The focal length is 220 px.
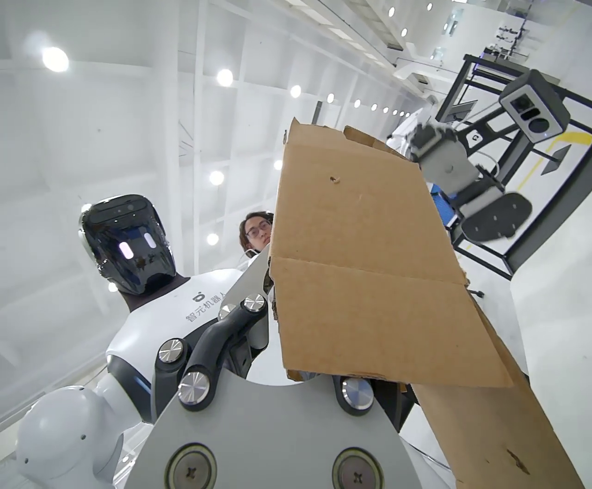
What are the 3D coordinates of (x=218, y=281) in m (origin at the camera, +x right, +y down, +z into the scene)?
(-0.124, 0.085, 0.429)

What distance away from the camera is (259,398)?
2.27 inches

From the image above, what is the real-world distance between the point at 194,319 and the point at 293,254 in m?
0.33

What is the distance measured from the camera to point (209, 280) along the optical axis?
1.429 feet

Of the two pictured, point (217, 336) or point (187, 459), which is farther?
point (217, 336)

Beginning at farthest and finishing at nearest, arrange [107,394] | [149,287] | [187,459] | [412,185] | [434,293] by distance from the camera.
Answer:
[149,287]
[107,394]
[412,185]
[434,293]
[187,459]

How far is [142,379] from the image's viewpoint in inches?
12.00

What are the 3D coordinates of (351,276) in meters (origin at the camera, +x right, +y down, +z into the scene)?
(0.022, 0.013, 0.072)

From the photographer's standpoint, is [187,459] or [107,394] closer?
[187,459]

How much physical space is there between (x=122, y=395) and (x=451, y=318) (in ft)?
1.38

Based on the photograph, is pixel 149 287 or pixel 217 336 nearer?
pixel 217 336

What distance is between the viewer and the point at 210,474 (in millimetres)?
45

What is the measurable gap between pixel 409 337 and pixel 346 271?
0.03 m

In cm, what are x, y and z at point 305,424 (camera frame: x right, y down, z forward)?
(0.6, 4.5, 5.2)

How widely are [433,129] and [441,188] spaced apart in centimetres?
7.1

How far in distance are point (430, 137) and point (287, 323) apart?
9.38 inches

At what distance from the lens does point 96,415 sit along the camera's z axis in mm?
274

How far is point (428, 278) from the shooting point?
0.07 meters

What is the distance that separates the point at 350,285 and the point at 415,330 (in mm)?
22

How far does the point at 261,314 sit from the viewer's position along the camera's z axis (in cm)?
8.7

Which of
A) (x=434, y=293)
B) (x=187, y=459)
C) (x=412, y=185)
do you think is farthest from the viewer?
(x=412, y=185)

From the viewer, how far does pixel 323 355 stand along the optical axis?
0.06 m

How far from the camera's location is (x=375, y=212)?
0.303ft
